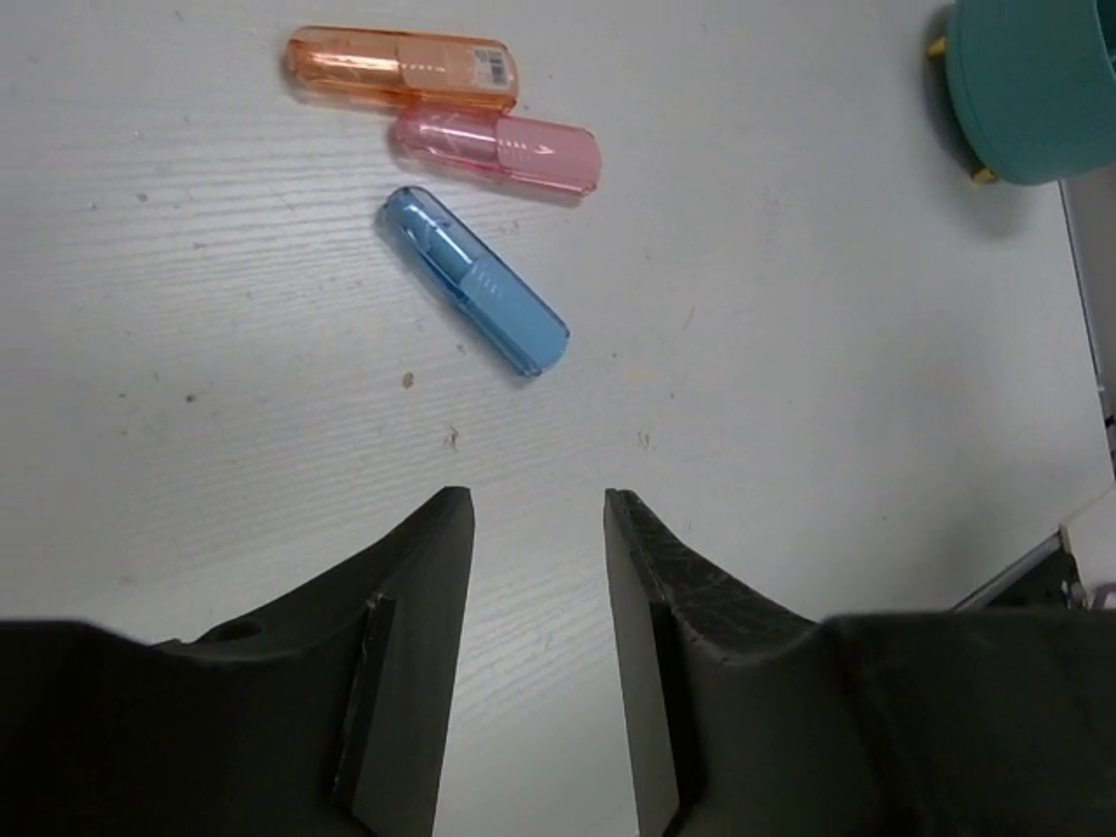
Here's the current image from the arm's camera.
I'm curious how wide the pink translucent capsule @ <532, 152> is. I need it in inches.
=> 0.9
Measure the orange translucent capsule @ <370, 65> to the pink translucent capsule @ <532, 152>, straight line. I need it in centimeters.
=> 6.6
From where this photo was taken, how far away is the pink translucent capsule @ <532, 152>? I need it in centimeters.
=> 26.6
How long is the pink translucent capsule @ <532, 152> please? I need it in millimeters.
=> 84
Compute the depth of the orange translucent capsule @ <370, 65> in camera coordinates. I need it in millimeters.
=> 236
